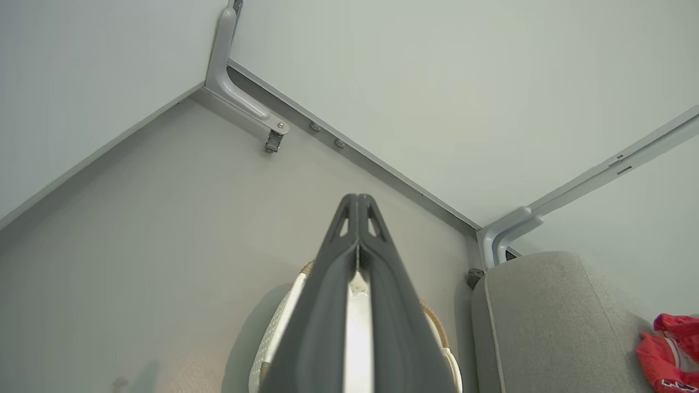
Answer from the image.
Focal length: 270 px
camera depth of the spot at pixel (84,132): 34.1 centimetres
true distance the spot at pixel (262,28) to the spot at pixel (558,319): 87.1 centimetres
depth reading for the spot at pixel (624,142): 62.2 centimetres
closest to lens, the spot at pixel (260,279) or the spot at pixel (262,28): the spot at pixel (260,279)
